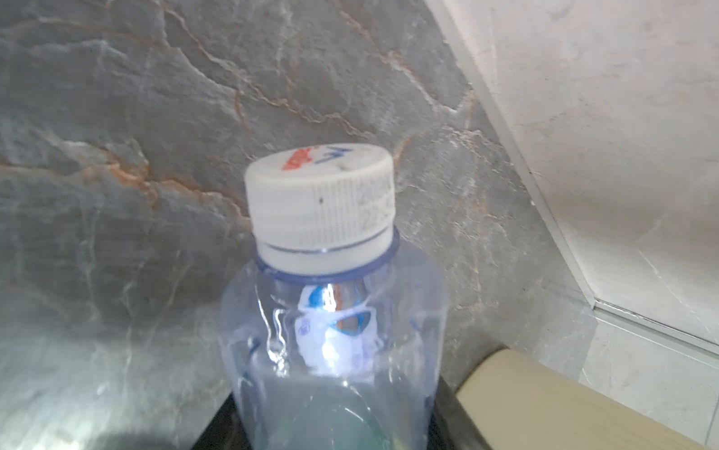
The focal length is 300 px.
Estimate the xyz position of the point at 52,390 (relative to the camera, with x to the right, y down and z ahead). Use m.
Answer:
(-0.082, 0.041, 0.079)

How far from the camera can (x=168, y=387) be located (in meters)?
0.100

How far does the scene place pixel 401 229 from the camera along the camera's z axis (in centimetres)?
15.9

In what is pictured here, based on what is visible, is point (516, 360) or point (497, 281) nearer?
point (497, 281)

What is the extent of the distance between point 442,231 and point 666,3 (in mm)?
130

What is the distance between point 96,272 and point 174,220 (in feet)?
0.073

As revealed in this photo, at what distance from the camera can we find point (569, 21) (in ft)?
0.476

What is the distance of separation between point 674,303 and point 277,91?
638 millimetres

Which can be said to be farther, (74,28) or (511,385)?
(511,385)

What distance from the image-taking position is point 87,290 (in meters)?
0.078

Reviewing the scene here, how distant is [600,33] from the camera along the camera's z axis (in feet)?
0.476

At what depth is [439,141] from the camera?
16.3 cm

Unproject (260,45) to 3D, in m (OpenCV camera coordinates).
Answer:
(-0.031, -0.053, 0.090)

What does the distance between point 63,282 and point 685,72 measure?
0.834 feet

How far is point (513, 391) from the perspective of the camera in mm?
253

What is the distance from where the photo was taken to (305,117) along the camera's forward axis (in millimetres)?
107

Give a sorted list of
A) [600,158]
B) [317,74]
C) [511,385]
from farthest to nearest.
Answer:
[511,385] > [600,158] > [317,74]

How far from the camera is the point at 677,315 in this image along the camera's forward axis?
0.537 meters

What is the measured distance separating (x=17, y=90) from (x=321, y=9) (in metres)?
0.085

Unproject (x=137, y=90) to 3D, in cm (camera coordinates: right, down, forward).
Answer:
(-5.8, -3.3, 7.3)

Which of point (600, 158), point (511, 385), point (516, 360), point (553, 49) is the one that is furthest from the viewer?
point (516, 360)

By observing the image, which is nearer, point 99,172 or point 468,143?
point 99,172

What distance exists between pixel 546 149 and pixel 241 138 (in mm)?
247
